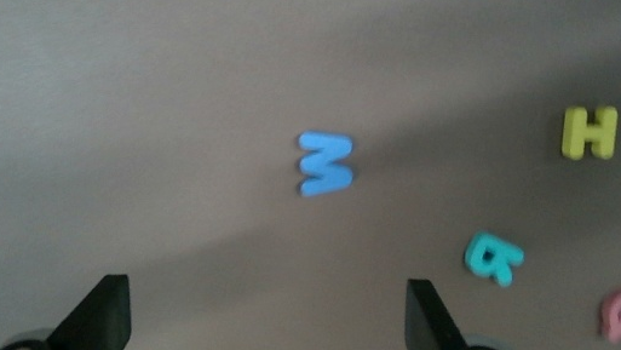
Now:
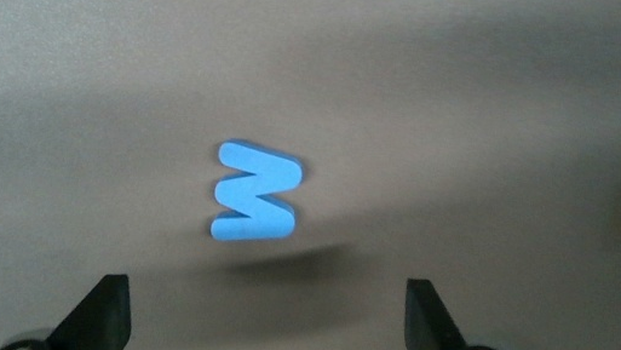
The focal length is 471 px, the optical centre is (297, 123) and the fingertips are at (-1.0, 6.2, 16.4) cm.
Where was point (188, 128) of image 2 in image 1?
[277, 127]
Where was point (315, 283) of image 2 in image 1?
[368, 215]
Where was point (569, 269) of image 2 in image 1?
[527, 178]
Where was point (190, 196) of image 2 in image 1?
[283, 172]
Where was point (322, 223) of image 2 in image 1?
[369, 172]
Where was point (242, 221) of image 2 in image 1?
[319, 181]
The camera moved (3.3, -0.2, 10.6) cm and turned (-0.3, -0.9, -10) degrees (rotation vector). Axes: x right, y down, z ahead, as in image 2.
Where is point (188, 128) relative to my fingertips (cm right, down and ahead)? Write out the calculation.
Same point in image 1: (277, 127)
Lens distortion: small
Without the rotation = (277, 127) rotated by (0.3, 0.9, 10) degrees = (284, 122)
Disparity in x = 284 − 188 = 96 px
Pixels from centre = 284 − 297 = -13 px
Depth = (focal length × move right − pixels from centre × move ahead) ÷ disparity = (471 × 3.3 − (-13) × 10.6) ÷ 96 = (1554.3 − (-137.8)) ÷ 96 = 1692.1 ÷ 96 = 17.6 cm
Right of the camera = (x − centre x) × depth ÷ focal length = (188 − 297) × 17.6 ÷ 471 = -4.1 cm
Down from the camera = (y − centre y) × depth ÷ focal length = (128 − 123) × 17.6 ÷ 471 = 0.2 cm
Offset = (right, down, depth) − fingertips = (-4.1, 0.2, 17.6) − (-1.0, 6.2, 16.4) = (-3.1, -6.0, 1.2) cm
Between the fingers? no
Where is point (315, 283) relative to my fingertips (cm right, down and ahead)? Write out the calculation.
Same point in image 1: (368, 215)
Lens distortion: small
Without the rotation = (368, 215) rotated by (0.3, 0.9, 10) degrees = (359, 224)
Disparity in y = 224 − 283 = -59 px
Pixels from centre = 224 − 123 = 101 px
Depth = (focal length × move down − pixels from centre × move ahead) ÷ disparity = (471 × (-0.2) − 101 × 10.6) ÷ (-59) = (-94.2 − 1070.6) ÷ (-59) = -1164.8 ÷ (-59) = 19.7 cm
Right of the camera = (x − centre x) × depth ÷ focal length = (315 − 297) × 19.7 ÷ 471 = 0.8 cm
Down from the camera = (y − centre y) × depth ÷ focal length = (283 − 123) × 19.7 ÷ 471 = 6.7 cm
Offset = (right, down, depth) − fingertips = (0.8, 6.7, 19.7) − (-1.0, 6.2, 16.4) = (1.8, 0.5, 3.3) cm
Between the fingers? no
